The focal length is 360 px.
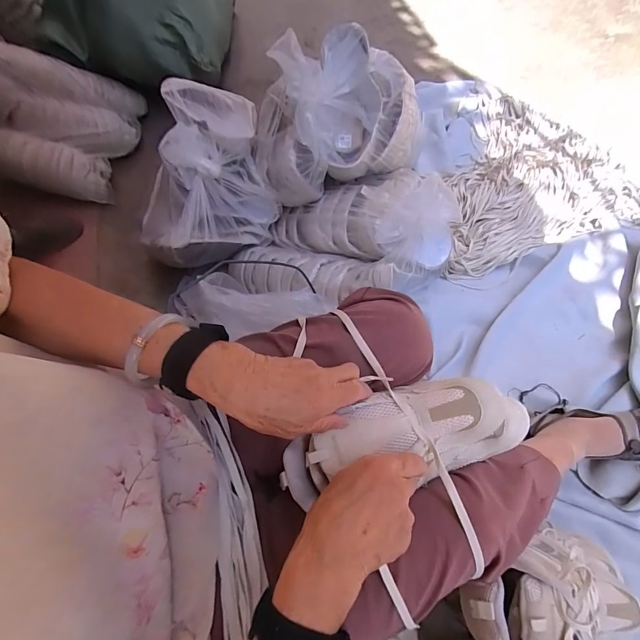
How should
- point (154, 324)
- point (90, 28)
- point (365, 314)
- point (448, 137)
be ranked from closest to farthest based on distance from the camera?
point (154, 324)
point (365, 314)
point (448, 137)
point (90, 28)

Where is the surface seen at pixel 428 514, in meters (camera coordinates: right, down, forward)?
(0.103, 0.184, 0.317)

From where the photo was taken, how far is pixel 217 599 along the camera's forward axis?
0.999 ft

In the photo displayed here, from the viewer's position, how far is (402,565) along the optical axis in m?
0.297

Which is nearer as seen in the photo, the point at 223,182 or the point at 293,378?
the point at 293,378

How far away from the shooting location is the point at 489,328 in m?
0.769

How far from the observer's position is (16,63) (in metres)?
1.187

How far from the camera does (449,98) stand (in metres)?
1.179

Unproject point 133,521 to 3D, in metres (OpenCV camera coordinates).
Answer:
(-0.139, 0.153, 0.271)

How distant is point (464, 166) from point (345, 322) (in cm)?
83.2

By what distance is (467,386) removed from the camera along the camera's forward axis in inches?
13.59

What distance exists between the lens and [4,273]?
0.269 metres

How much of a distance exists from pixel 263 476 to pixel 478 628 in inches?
11.49

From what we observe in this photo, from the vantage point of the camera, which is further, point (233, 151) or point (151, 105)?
point (151, 105)

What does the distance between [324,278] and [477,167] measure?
1.932 feet

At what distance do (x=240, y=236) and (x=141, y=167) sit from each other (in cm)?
70.8

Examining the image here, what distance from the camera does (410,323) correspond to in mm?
387

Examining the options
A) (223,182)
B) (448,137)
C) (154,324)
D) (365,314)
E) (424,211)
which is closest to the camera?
(154,324)

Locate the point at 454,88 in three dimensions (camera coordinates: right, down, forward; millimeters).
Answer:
(439, -739, 1176)

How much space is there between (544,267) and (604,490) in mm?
483

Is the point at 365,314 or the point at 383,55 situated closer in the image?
the point at 365,314

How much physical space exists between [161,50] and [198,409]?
4.337 ft

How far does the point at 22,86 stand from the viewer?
119.4cm
